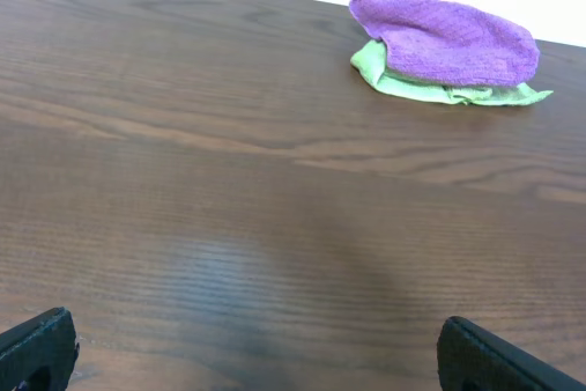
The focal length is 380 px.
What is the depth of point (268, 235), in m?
0.26
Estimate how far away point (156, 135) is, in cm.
31.2
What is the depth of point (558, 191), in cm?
33.8
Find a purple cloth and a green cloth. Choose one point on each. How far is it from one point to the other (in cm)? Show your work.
Purple cloth: pixel (454, 45), depth ≈ 40.9 cm
Green cloth: pixel (390, 82), depth ≈ 40.1 cm
Gap across the image ≈ 8.7 cm
Depth gap = 40.9 − 40.1 = 0.8 cm
Distance = √(gap across the image² + depth gap²) = √(8.7² + 0.8²) = 8.7 cm
